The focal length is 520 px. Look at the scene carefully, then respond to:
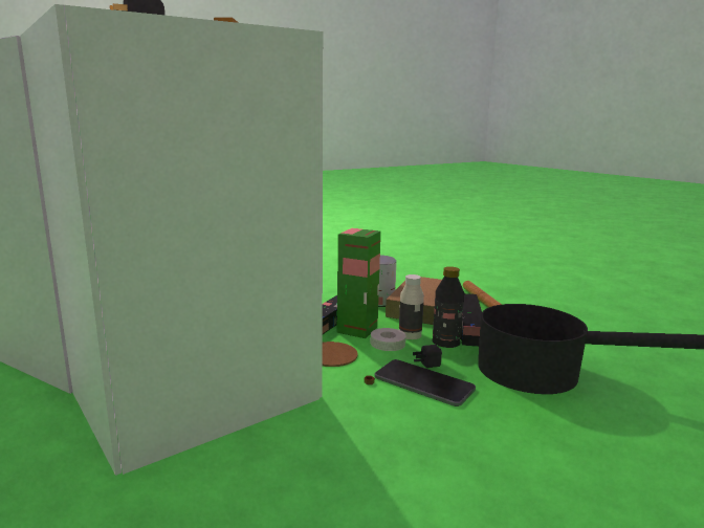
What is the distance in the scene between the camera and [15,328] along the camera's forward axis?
851 mm

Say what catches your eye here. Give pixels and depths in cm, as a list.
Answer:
- phone (425, 382): 87.9 cm
- bottle (448, 310): 101.3 cm
- coaster (337, 354): 98.0 cm

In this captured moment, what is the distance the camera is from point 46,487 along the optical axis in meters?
0.61

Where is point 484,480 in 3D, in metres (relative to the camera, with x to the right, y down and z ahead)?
(0.164, 0.270, 0.664)

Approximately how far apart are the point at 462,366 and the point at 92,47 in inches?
30.13

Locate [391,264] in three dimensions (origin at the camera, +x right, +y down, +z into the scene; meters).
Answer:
(0.090, 0.001, 1.215)

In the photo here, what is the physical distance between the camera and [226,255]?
66.5 centimetres

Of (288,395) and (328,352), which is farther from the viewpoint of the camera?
(328,352)

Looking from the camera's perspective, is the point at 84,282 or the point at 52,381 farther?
the point at 52,381

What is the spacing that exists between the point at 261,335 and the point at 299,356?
82 millimetres

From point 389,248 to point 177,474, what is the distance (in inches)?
48.41

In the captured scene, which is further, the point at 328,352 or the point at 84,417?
the point at 328,352

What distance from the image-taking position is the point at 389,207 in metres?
2.56

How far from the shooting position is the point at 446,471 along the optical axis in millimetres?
675

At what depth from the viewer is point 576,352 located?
0.87m

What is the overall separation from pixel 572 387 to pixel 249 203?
614 mm

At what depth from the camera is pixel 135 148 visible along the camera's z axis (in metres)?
0.56

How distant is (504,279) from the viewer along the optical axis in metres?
1.47
